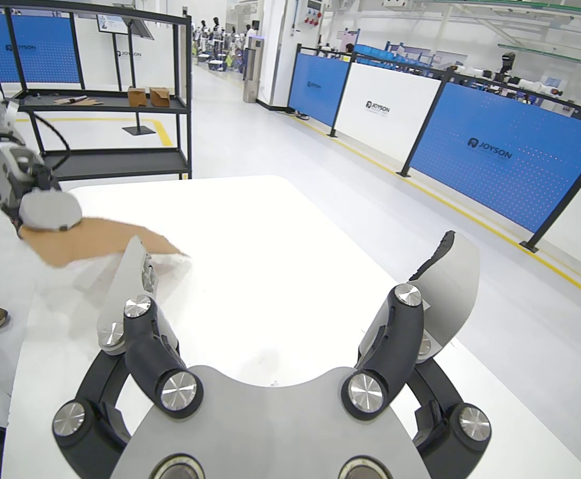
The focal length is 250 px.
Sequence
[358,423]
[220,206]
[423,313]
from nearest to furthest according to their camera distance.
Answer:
[358,423], [423,313], [220,206]

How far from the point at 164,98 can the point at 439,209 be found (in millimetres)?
2448

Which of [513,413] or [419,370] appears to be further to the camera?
[513,413]

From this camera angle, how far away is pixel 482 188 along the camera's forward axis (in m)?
2.487

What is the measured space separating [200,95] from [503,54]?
5238 millimetres

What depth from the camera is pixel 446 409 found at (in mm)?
74

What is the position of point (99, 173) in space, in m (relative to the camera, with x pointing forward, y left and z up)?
(1.152, 0.931, 0.312)

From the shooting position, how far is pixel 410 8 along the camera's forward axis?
4.306 meters

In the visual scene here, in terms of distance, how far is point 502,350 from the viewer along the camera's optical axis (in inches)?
52.94

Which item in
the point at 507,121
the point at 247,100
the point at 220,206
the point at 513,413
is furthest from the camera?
the point at 247,100

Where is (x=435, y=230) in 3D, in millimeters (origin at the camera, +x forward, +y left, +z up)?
(2150, -1204, 62)

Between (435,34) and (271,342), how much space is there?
6203 millimetres

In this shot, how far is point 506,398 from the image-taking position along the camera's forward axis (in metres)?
0.364

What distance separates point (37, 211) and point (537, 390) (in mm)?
1895

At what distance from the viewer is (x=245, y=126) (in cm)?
342.7

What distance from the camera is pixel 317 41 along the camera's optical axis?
3964 mm

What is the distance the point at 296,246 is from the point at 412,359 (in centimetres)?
47.9

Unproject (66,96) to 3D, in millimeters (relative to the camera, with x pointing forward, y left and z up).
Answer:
(1059, 1054, 663)

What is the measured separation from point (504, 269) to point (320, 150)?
2270 millimetres

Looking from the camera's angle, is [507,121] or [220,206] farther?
[507,121]

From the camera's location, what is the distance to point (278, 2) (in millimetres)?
3541

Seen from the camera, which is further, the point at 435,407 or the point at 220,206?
the point at 220,206

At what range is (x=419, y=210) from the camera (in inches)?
92.97
